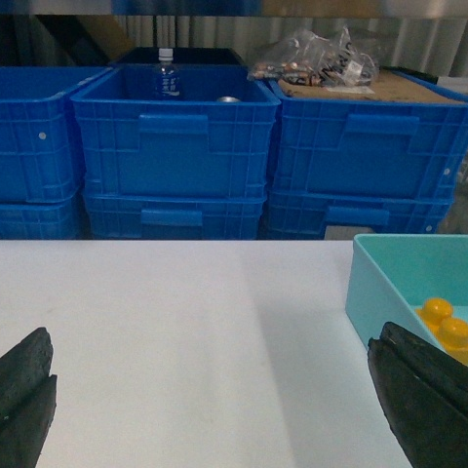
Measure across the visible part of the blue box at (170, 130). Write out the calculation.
True size ≈ 28.8 cm
Endpoints: (82, 130), (270, 132)
Apparent size = √((270 − 82)² + (132 − 130)²) = 188 px
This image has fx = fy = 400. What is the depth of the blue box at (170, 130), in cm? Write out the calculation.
Distance from the camera = focal length × true size / apparent size = 400 × 28.8 / 188 = 61.3 cm
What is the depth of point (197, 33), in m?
1.92
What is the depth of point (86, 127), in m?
0.60
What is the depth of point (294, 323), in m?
0.47
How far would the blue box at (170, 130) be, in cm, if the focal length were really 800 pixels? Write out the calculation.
Distance from the camera = focal length × true size / apparent size = 800 × 28.8 / 188 = 122.6 cm
